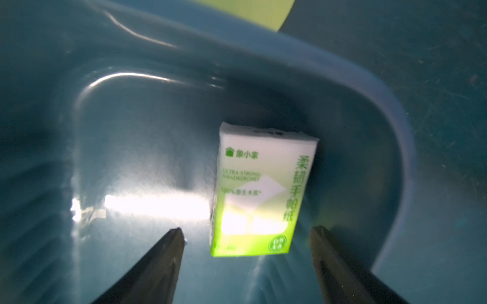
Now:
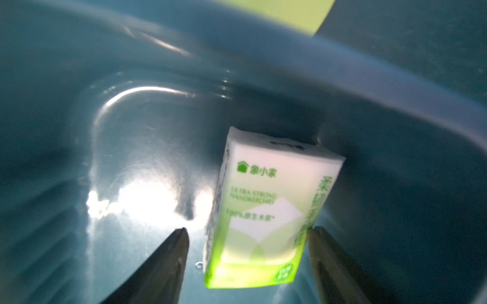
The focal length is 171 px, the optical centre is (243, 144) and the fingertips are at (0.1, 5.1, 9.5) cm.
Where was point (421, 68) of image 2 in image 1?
[373, 59]
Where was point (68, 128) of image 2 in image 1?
[49, 111]
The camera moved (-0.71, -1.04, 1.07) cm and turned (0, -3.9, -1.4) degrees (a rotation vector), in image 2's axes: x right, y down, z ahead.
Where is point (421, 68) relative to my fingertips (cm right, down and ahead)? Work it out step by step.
In image 1: (373, 59)
Lens distortion: small
Without the rotation = (373, 59) rotated by (0, 3.9, 1.4) degrees = (395, 58)
Disparity in x = 395 - 421 = -26 px
Pixels from centre = 395 - 243 = 152 px
Depth = (focal length × move right - pixels from centre × move ahead) / disparity = (171 × (-0.71) - 152 × 1.07) / (-26) = (-121.41 - 162.64) / (-26) = -284.05 / (-26) = 10.9 cm
Right of the camera ≈ 11.5 cm
Down from the camera ≈ -4.5 cm
From the fingertips = (right, down, depth) - fingertips = (11.5, -4.5, 10.9) - (0.1, 5.1, 9.5) = (11.4, -9.6, 1.4) cm
Would closing now pinch that exact spot? no
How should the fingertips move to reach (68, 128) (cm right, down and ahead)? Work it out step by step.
In image 1: (49, 111)
Lens distortion: small
Without the rotation = (49, 111) rotated by (0, 3.9, 1.4) degrees = (75, 109)
Disparity in y = 109 - 128 = -19 px
Pixels from centre = 109 - 144 = -35 px
Depth = (focal length × move down - pixels from centre × move ahead) / disparity = (171 × (-1.04) - (-35) × 1.07) / (-19) = (-177.84 - (-37.45)) / (-19) = -140.39 / (-19) = 7.4 cm
Right of the camera = (x - centre x) × depth / focal length = (68 - 243) × 7.4 / 171 = -7.6 cm
Down from the camera = (y - centre y) × depth / focal length = (128 - 144) × 7.4 / 171 = -0.7 cm
From the fingertips = (right, down, depth) - fingertips = (-7.6, -0.7, 7.4) - (0.1, 5.1, 9.5) = (-7.7, -5.8, -2.1) cm
Would closing now pinch that exact spot? no
